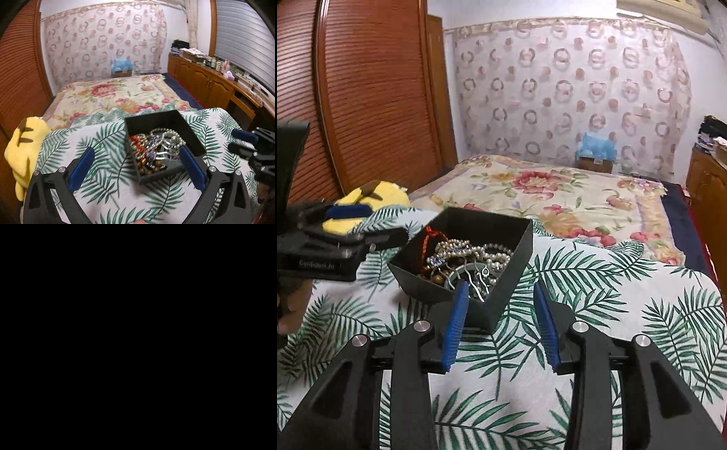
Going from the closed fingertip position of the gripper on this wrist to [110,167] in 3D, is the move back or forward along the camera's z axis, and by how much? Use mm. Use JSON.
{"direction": "forward", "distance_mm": 63}

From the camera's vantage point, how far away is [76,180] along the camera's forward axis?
0.064 metres

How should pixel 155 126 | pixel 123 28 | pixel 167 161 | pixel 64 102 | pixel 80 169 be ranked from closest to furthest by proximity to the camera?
pixel 80 169 → pixel 167 161 → pixel 155 126 → pixel 64 102 → pixel 123 28

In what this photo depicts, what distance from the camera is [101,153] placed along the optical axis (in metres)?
0.216

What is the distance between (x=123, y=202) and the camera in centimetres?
14.1

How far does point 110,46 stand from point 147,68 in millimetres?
844

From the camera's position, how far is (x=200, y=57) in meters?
1.240

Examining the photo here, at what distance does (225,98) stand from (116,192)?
1.423m

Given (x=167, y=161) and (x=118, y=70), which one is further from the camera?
(x=118, y=70)

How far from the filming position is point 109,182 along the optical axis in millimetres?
169

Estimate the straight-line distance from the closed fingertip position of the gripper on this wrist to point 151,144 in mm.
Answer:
77

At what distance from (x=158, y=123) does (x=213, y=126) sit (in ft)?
0.658

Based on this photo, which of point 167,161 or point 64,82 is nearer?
point 167,161

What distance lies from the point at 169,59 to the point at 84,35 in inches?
68.78

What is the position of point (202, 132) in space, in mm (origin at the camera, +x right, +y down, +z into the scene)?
(189, 42, 262)

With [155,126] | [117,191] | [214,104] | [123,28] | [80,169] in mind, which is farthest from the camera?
[123,28]

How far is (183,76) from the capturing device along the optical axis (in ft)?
5.423

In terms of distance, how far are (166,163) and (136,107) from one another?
0.642 metres

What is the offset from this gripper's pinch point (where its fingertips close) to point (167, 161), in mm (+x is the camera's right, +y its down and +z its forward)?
(60, 52, 60)

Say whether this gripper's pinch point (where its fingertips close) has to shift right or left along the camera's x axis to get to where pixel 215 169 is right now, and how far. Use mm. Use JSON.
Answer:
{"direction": "right", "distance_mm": 65}

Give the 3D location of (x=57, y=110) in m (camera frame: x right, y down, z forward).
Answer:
(-0.672, -0.059, 0.702)

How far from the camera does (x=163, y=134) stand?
21.4cm

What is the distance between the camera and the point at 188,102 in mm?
889

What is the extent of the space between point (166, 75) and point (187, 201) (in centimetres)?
144.9

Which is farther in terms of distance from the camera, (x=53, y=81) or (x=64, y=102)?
(x=53, y=81)

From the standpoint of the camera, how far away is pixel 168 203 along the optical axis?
0.453ft

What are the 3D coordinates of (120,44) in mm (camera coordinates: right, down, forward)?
(-312, -1321, 1558)
